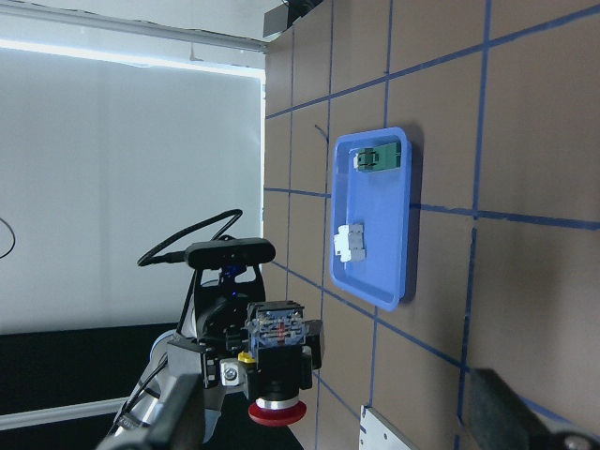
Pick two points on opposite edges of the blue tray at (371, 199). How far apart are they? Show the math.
Real size: about 33.2 cm
Opposite edges: (366, 300), (373, 131)
Size in the image = sqrt((373 - 366)^2 + (300 - 131)^2) = 169 px
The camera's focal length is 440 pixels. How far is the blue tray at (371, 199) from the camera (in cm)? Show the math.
Distance from the camera = focal length * real size / size in the image = 440 * 33.2 / 169 = 86.4 cm
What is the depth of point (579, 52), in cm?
49.4
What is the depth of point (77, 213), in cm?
208.7
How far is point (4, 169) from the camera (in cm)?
195.9
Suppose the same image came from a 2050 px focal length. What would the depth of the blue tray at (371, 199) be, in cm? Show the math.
Distance from the camera = focal length * real size / size in the image = 2050 * 33.2 / 169 = 402.7 cm
